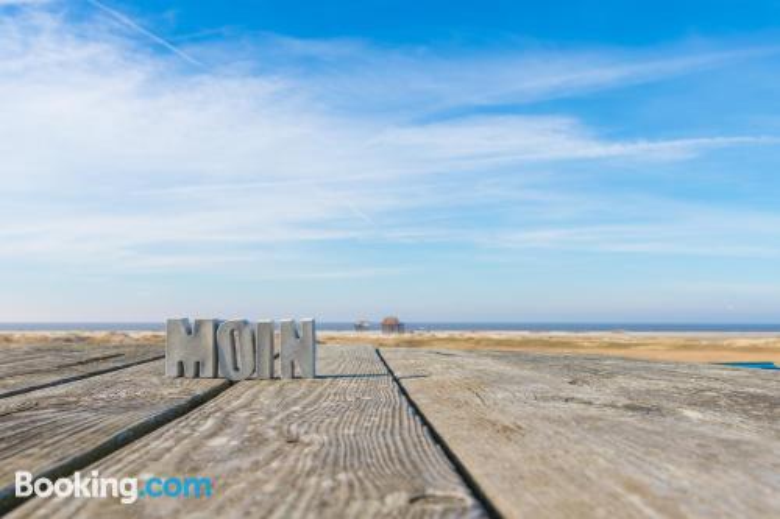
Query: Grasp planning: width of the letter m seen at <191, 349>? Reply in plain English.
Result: Around 0.047 metres, I'd say.
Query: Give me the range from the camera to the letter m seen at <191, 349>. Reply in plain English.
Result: Its depth is about 0.946 metres.
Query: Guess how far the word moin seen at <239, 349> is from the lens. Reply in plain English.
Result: 0.945 metres.
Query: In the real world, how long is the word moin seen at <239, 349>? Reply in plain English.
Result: It comes to about 0.140 metres.
